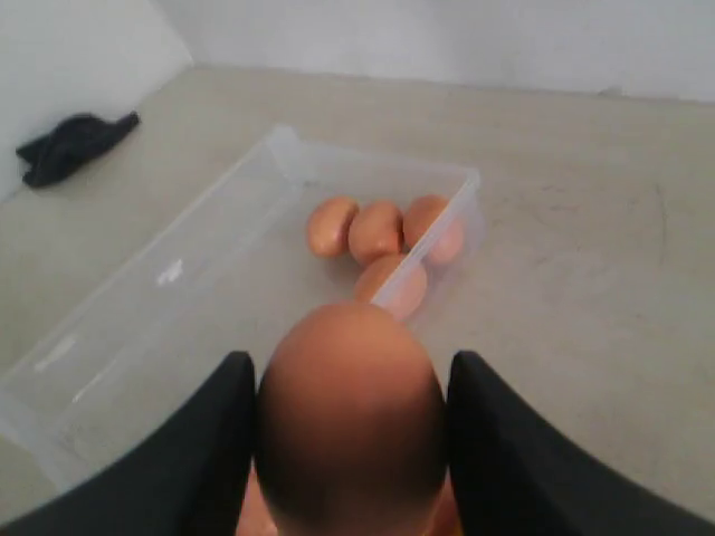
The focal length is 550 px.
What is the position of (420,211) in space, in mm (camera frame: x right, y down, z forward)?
(46, -24, 388)

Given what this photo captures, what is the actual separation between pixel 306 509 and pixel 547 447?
4.3 cm

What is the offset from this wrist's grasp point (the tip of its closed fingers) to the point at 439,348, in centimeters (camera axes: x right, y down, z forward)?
(5.5, 3.5, 23.5)

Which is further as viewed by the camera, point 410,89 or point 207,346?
point 410,89

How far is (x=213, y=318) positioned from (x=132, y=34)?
711 mm

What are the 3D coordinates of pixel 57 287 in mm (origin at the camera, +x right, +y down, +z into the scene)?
(-335, 48, 624)

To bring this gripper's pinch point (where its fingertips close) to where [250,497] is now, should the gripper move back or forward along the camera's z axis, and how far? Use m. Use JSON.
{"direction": "forward", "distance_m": 0.129}

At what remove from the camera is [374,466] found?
95 mm

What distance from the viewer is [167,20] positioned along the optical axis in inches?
38.83

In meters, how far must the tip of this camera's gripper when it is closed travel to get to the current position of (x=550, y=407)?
0.216

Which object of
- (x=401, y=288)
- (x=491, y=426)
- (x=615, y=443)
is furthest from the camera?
(x=401, y=288)

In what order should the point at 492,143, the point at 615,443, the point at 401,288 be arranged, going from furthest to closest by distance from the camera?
the point at 492,143 > the point at 401,288 > the point at 615,443

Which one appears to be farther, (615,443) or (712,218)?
(712,218)

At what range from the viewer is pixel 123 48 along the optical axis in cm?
96.5

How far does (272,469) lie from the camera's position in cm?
10.1

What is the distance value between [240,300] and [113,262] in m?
0.226

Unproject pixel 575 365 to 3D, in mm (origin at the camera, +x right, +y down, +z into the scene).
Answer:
(124, 68, 311)

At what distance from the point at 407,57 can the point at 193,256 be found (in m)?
0.320

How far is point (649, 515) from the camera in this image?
2.47 inches

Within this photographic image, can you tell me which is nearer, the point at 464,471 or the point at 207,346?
the point at 464,471

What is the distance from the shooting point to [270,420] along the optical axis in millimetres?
104

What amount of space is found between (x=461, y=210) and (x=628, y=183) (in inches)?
5.07

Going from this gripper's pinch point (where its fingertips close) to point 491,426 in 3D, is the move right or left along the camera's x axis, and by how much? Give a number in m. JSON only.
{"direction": "right", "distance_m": 0.022}

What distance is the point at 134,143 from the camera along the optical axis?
2.859 feet

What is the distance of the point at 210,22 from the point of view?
0.876 m

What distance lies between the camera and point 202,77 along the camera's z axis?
3.217 feet

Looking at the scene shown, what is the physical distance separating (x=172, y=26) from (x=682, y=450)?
99.7 cm
